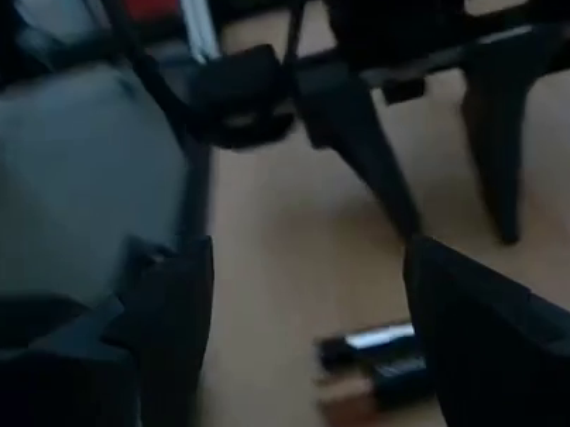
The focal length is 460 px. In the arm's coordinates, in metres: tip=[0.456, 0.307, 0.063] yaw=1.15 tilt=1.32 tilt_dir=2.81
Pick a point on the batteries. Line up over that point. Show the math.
Batteries: pixel (376, 360)
Going straight down, the gripper lands at: (354, 381)
Error right in the picture ≈ 0.008 m
Error up in the picture ≈ 0.006 m
Picture right, in the arm's axes = (cos(yaw), sin(yaw)) = (cos(1.15), sin(1.15)) = (0.408, 0.913)
Picture up, in the arm's axes = (-sin(yaw), cos(yaw)) = (-0.913, 0.408)
Move = error right × picture right + error up × picture up = 0.008 × (0.408, 0.913) + 0.006 × (-0.913, 0.408) = (-0.002, 0.010) m
New position = tip + move = (0.456, 0.307) + (-0.002, 0.010) = (0.454, 0.317) m
Length of the move = √((-0.002)² + 0.010²) = 0.010 m
Lined up before moving (within 0.02 m)? 0.010 < 0.02, so yes
